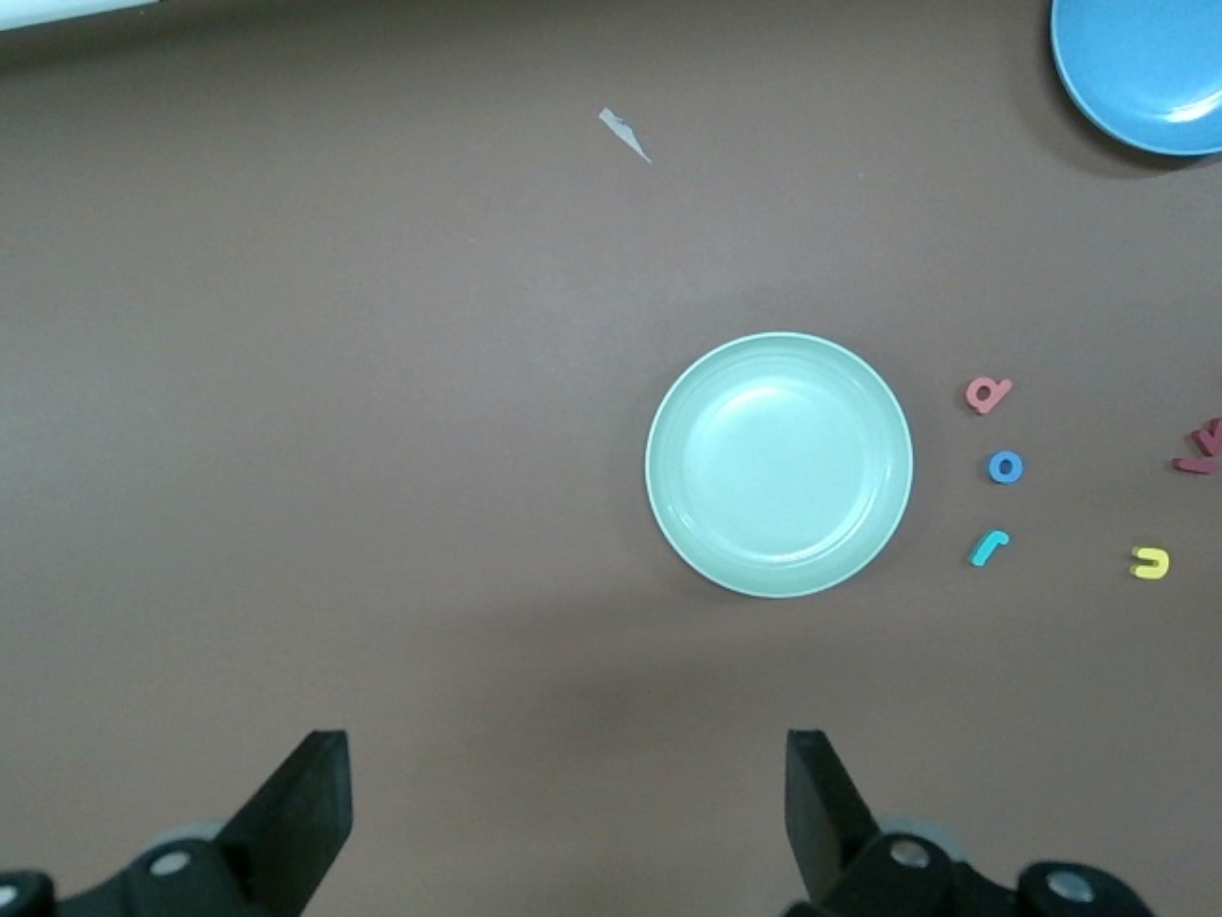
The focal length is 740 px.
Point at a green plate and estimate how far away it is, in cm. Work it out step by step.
Location: (778, 453)
Endpoints: (646, 465), (911, 465)
Size in pixels = 911 − 646 = 265 px
Actual size ≈ 19.6 cm
Distance from the camera = focal length × actual size / size in pixels = 740 × 19.6 / 265 = 54.7 cm
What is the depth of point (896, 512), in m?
0.548
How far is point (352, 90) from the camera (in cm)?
56.6
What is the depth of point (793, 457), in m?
0.566
